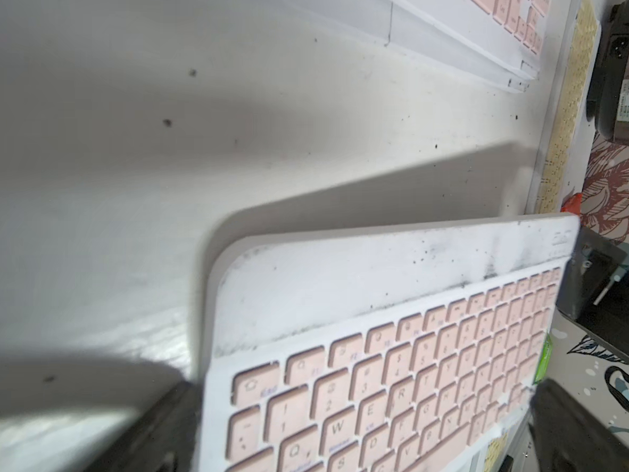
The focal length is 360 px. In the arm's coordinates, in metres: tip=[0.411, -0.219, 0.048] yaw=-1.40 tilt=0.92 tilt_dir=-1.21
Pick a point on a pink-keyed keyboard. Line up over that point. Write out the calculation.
Pink-keyed keyboard: pixel (384, 378)
Going straight down, the gripper lands at: (309, 359)
Error right in the image: about 0.031 m
Error up in the image: about -0.027 m
Image right, in the arm's axes = (cos(yaw), sin(yaw)) = (cos(-1.40), sin(-1.40)) = (0.170, -0.985)
Image up, in the arm's axes = (-sin(yaw), cos(yaw)) = (0.985, 0.170)
Move = error right * image right + error up * image up = 0.031 * (0.170, -0.985) + (-0.027) * (0.985, 0.170) = (-0.021, -0.035) m
New position = tip + move = (0.411, -0.219) + (-0.021, -0.035) = (0.390, -0.254) m
Distance to move = sqrt((-0.021)^2 + (-0.035)^2) = 0.041 m
Lined up before the move (within 0.02 m)? 0.041 >= 0.02, so no
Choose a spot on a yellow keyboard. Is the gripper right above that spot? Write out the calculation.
Yellow keyboard: pixel (572, 67)
Going straight down, the gripper lands at: (309, 359)
Error right in the image: about 0.357 m
Error up in the image: about 0.075 m
Image right, in the arm's axes = (cos(yaw), sin(yaw)) = (cos(-1.40), sin(-1.40)) = (0.170, -0.985)
Image up, in the arm's axes = (-sin(yaw), cos(yaw)) = (0.985, 0.170)
Move = error right * image right + error up * image up = 0.357 * (0.170, -0.985) + 0.075 * (0.985, 0.170) = (0.135, -0.339) m
New position = tip + move = (0.411, -0.219) + (0.135, -0.339) = (0.546, -0.558) m
Distance to move = sqrt(0.135^2 + (-0.339)^2) = 0.365 m
Lined up (within 0.02 m)? 0.365 >= 0.02, so no
